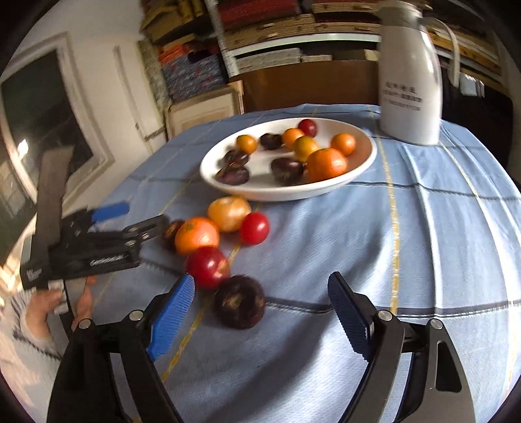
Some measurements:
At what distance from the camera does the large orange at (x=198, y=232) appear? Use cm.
Estimated at 18.0 centimeters.
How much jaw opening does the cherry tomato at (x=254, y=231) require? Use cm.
About 2.6 centimeters across.
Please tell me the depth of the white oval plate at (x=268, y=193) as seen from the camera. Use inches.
I'd estimate 7.6 inches.
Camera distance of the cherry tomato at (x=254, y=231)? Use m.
About 0.184 meters from the camera.
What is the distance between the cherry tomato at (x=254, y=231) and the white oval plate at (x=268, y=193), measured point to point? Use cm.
Straight line: 4.0 centimeters.
